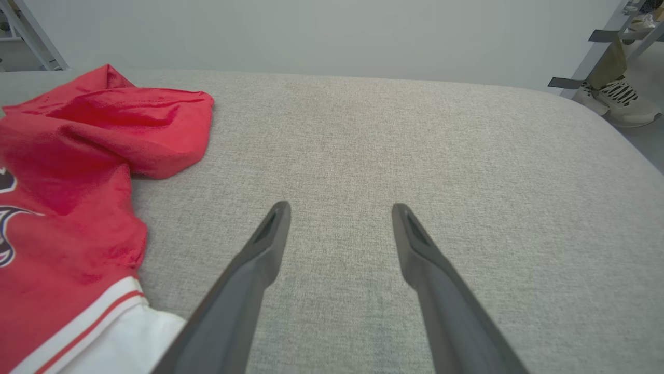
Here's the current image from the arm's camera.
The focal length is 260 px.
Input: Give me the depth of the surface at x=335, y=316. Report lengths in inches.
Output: ~5.4 in
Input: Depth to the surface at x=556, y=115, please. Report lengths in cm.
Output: ~28.5 cm
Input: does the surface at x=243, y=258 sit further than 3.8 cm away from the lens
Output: yes
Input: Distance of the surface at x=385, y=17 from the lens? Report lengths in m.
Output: ~0.452 m
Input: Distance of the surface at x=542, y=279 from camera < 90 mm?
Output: no
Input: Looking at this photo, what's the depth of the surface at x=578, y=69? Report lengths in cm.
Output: ~47.1 cm
